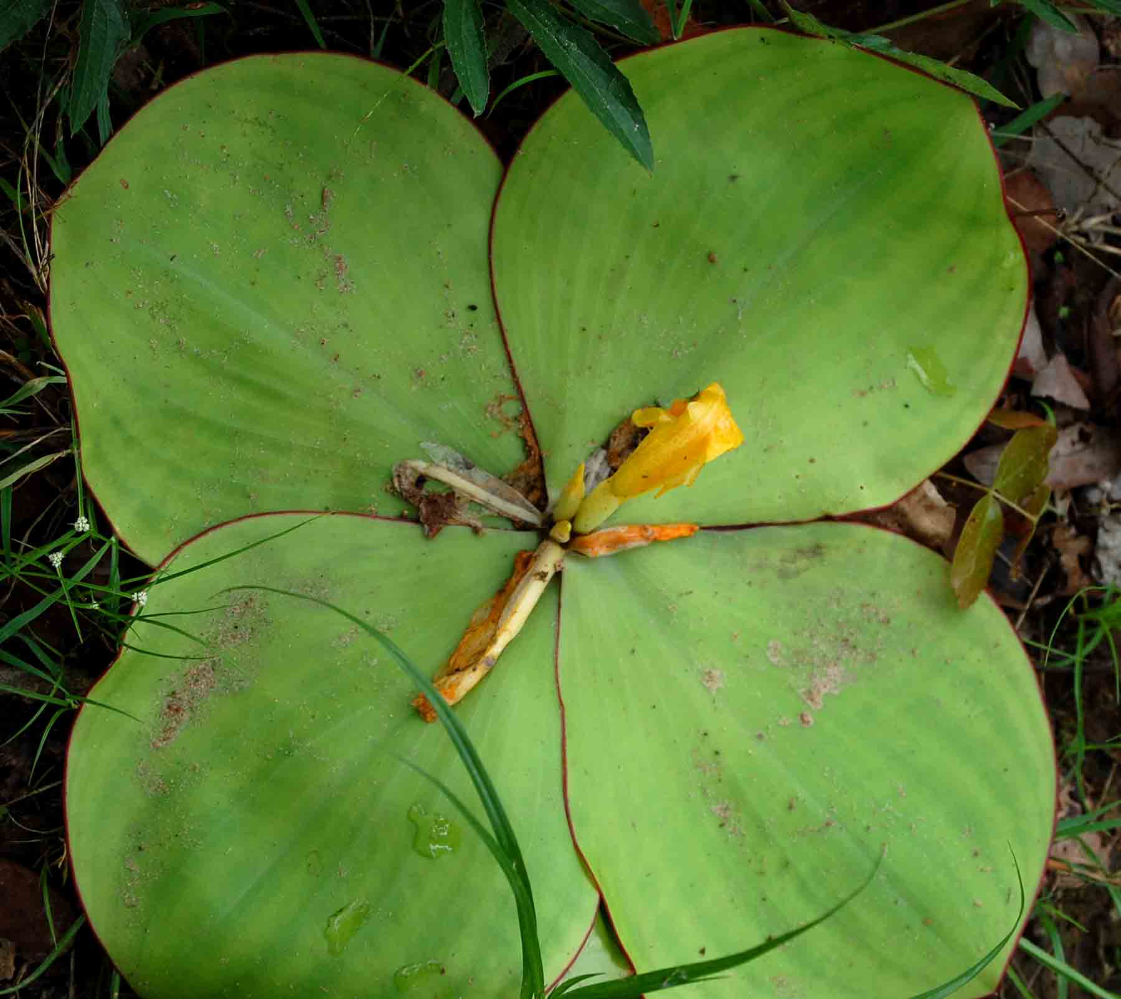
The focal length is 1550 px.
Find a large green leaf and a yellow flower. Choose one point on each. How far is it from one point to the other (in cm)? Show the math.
Large green leaf: at (766, 270), depth ≈ 41.1 cm
Yellow flower: at (665, 453), depth ≈ 36.6 cm
Offset in the image plane ≈ 5.8 cm
Depth offset = 41.1 − 36.6 = 4.5 cm
Distance = √(offset in the image plane² + depth offset²) = √(5.8² + 4.5²) = 7.3 cm
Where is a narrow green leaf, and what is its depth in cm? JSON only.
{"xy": [951, 75], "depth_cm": 39.7}
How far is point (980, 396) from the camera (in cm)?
42.0
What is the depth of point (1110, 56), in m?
0.49
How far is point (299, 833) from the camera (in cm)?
38.2
